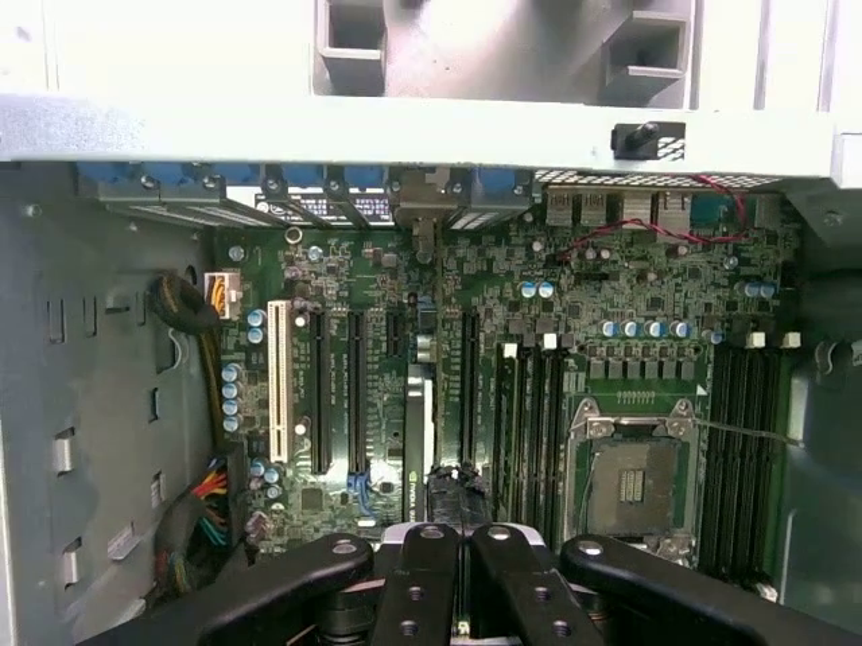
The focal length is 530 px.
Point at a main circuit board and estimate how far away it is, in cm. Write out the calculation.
Pixel: (504, 357)
Endpoints: (223, 377), (711, 384)
Apparent size = sqrt((711 - 223)^2 + (384 - 377)^2) = 488 px
Real size ≈ 27.0 cm
Depth = focal length * real size / apparent size = 530 * 27.0 / 488 = 29.3 cm
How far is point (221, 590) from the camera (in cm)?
8.6
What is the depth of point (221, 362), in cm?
28.7
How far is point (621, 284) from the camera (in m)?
0.29
